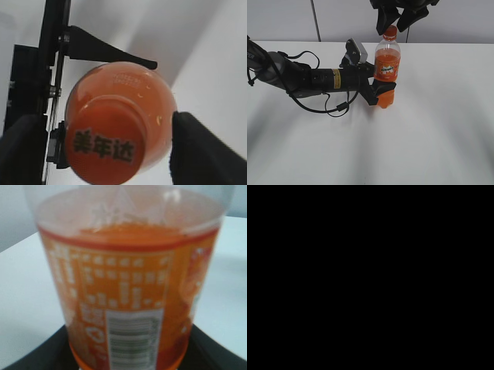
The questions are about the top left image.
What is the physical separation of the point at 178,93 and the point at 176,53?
0.139ft

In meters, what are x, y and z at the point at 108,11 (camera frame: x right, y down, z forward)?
(-0.016, -0.089, 0.353)

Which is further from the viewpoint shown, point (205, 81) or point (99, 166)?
point (205, 81)

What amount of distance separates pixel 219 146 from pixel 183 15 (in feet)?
0.883

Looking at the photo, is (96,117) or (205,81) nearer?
(96,117)

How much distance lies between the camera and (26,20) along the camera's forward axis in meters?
0.365

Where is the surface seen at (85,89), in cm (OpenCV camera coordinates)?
(-2.0, -0.2, 17.1)

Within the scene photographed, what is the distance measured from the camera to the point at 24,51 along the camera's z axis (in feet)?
0.742

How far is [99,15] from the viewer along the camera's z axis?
0.355 meters

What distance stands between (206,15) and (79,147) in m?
0.263

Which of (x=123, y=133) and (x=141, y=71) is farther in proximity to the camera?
(x=141, y=71)

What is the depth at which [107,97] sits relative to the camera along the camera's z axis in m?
0.128

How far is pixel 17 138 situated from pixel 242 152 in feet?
0.980

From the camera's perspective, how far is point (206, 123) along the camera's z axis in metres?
0.350

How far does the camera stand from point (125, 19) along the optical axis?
35.1cm

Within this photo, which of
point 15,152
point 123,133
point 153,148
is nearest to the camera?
point 15,152

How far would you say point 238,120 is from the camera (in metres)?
0.346

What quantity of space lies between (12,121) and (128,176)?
125 millimetres

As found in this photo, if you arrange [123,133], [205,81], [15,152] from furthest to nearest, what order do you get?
[205,81]
[123,133]
[15,152]

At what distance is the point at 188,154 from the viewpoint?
0.100 metres

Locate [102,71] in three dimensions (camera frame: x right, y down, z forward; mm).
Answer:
(-12, -11, 177)

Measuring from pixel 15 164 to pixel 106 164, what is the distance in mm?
37

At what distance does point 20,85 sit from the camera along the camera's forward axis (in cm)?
21.0
